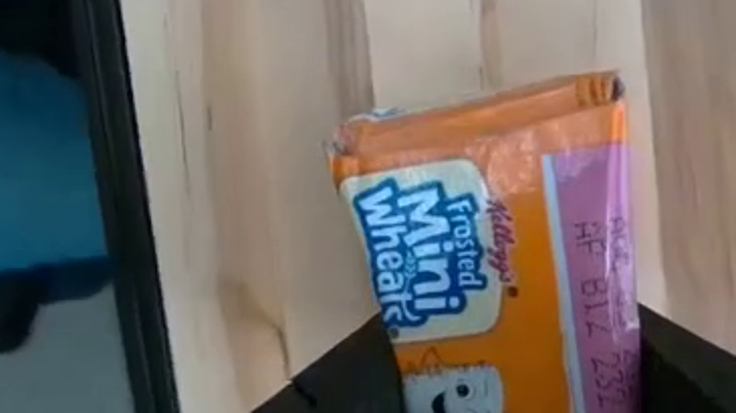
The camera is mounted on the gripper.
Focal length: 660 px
**The spot at pixel column 255, row 125 vs the spot at pixel column 370, row 355: how much deeper into the scene is the first? Tell me briefly.**
Around 0.160 m, I think.

**The spot at pixel column 301, row 113 vs the spot at pixel column 692, row 256: how much deeper into the scene is the first? Tell me briefly.**
Around 0.045 m, I think.

**does the spot at pixel column 251, row 291 sit closer to the lens than the spot at pixel column 41, row 373 does
True or false?**
true

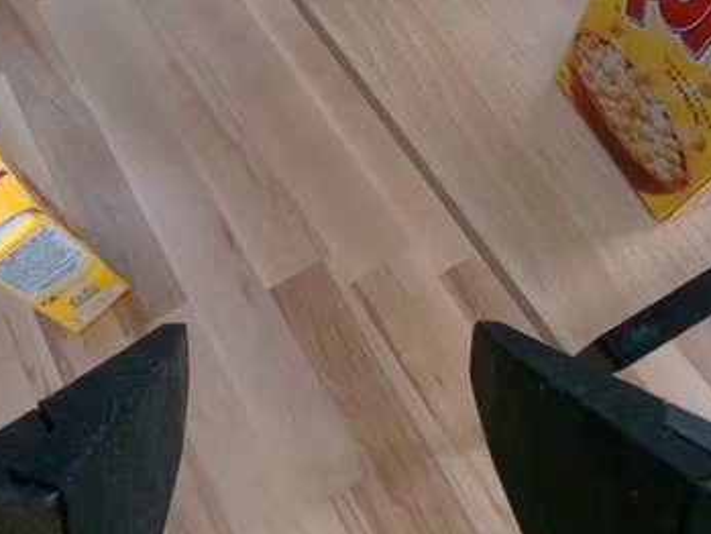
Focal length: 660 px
**The spot at pixel column 302, row 327 vs the spot at pixel column 559, row 123: how much deeper into the scene is the first? Tell me briefly.**
Around 0.125 m, I think.

**does the spot at pixel column 123, row 131 sit closer to the lens than the spot at pixel column 410, row 467 does
True or false?**
false

